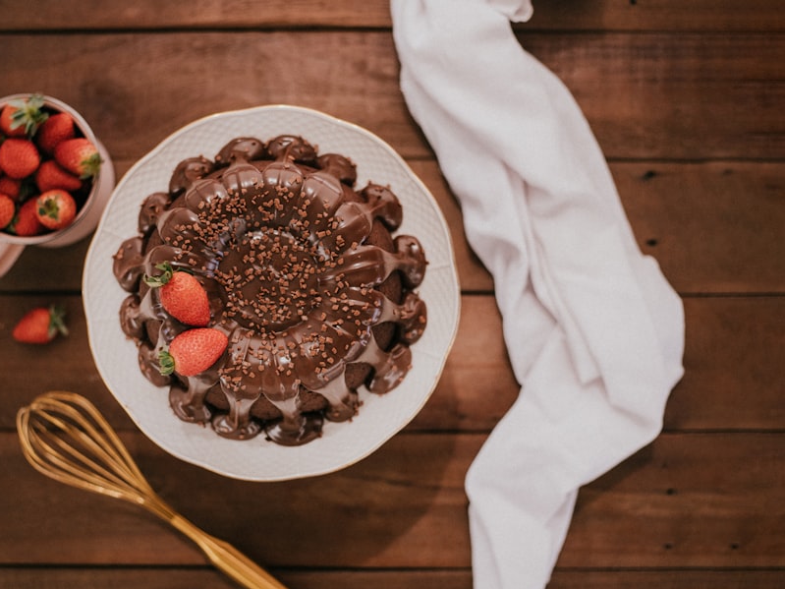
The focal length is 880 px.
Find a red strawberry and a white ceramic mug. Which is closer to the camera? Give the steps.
Red strawberry: at (193, 352), depth ≈ 59.9 cm
White ceramic mug: at (73, 233), depth ≈ 74.8 cm
Depths: 59.9 < 74.8
Closer to the camera: red strawberry
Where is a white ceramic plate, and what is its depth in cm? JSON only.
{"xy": [374, 406], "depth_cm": 68.0}
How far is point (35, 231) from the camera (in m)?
0.72
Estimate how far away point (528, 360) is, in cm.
78.2
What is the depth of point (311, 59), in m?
0.79
